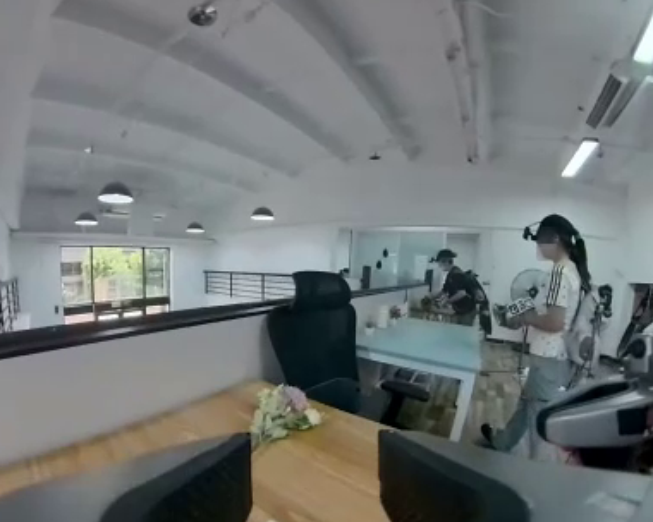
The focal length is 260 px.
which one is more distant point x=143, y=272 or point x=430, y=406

point x=143, y=272

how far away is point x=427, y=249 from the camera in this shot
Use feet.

17.6

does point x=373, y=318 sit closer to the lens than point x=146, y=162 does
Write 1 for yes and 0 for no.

1

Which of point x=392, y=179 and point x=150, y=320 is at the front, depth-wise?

point x=150, y=320

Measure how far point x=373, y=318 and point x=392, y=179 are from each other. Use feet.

14.7

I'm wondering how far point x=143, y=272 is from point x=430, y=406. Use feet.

22.9

